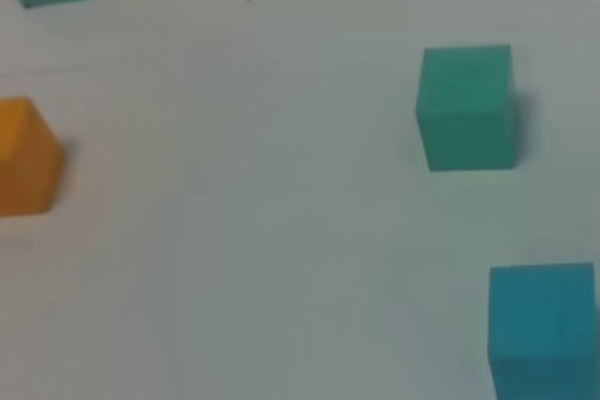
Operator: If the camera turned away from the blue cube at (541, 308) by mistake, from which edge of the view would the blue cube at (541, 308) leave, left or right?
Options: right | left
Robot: right
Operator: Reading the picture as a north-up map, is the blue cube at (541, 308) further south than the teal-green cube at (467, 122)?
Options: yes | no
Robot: yes
